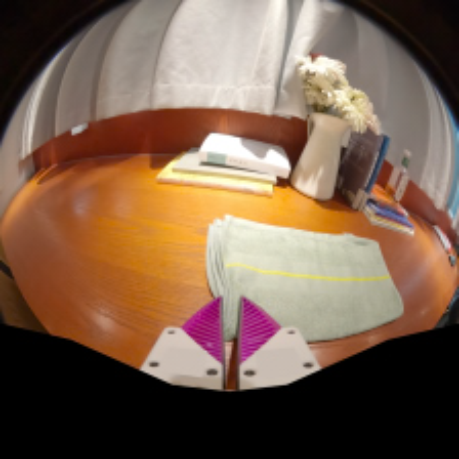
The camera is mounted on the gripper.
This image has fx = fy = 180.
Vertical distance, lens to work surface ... 20.5 cm
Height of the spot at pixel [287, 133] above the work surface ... 12.1 cm
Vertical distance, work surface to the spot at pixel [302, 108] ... 21.5 cm
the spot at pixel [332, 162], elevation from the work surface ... 10.5 cm
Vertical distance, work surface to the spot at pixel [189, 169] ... 2.8 cm
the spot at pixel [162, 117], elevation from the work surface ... 13.8 cm
